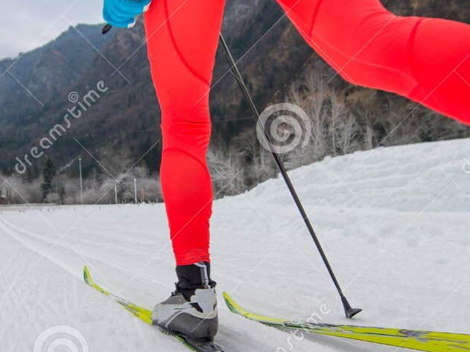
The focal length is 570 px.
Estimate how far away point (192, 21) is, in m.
1.037
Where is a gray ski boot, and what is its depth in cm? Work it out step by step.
Location: (190, 305)
Endpoints: (185, 336), (199, 263)
Size in pixels = sqrt((199 - 185)^2 + (336 - 263)^2) = 74 px
True size ≈ 14.4 cm
Depth = focal length * true size / size in pixels = 570 * 14.4 / 74 = 110.9 cm
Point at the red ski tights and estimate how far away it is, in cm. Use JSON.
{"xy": [319, 16], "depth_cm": 96.7}
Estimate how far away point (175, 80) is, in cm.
109.4
